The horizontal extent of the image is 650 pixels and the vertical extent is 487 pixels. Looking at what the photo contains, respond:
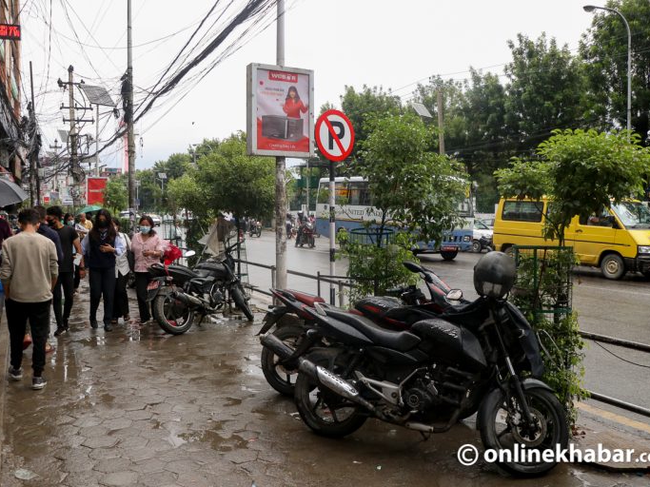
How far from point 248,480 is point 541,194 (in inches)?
121

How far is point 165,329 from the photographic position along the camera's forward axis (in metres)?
8.08

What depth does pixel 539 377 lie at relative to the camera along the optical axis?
3.79m

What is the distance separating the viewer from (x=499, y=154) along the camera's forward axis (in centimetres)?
2943

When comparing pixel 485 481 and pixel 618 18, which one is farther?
pixel 618 18

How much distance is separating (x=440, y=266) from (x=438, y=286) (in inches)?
561

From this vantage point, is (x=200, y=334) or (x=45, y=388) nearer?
(x=45, y=388)

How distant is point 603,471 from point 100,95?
18.6 m

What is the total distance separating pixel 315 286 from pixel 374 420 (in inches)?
356

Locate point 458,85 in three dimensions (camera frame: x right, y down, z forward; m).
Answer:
(9.82, -11.68, 42.38)

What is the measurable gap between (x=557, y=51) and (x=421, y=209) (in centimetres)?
2356

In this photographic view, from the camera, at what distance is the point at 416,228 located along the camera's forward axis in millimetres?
6135

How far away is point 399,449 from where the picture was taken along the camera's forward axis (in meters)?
4.25

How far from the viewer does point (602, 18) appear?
2432cm

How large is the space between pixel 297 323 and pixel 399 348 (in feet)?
5.23

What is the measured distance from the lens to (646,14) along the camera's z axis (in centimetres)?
2330

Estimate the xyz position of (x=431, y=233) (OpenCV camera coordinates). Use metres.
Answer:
(1.10, -0.10, 5.95)

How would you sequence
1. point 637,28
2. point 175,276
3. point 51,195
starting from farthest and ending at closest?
point 51,195
point 637,28
point 175,276

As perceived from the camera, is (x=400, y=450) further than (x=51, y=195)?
No

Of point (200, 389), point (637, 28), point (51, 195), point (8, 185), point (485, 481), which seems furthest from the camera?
point (51, 195)

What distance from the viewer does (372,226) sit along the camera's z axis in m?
6.52

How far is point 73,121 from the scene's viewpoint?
27100 mm

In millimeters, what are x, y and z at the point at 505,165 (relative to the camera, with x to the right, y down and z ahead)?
(9108, -3907, 28947)
